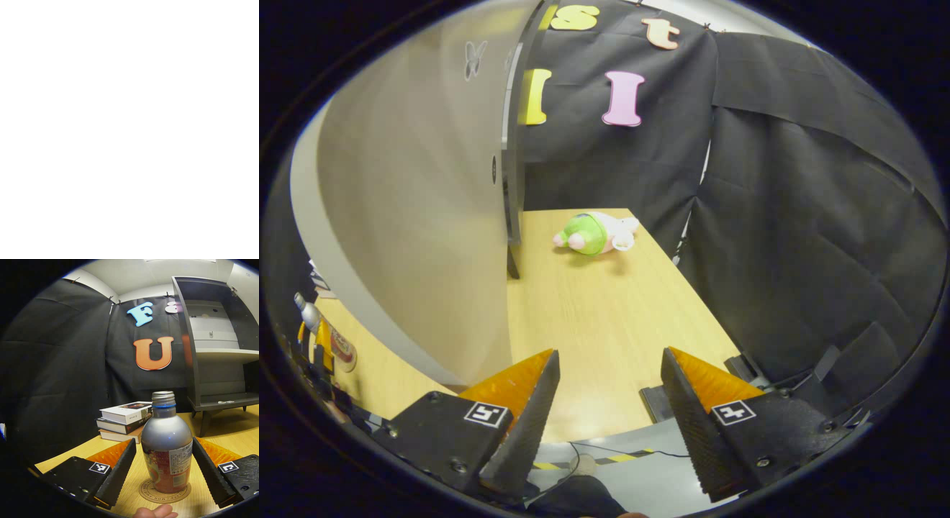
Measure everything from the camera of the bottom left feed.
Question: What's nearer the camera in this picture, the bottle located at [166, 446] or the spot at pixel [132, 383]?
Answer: The bottle located at [166, 446] sits closer.

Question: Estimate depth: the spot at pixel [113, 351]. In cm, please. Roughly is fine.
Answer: It's roughly 91 cm from the lens.

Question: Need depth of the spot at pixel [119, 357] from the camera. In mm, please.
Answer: It's about 898 mm away.

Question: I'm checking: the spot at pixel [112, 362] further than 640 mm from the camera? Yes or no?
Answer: yes

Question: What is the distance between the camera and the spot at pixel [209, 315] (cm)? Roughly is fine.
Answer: 47 cm or so.

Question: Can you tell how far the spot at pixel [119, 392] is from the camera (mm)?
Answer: Around 902 mm.

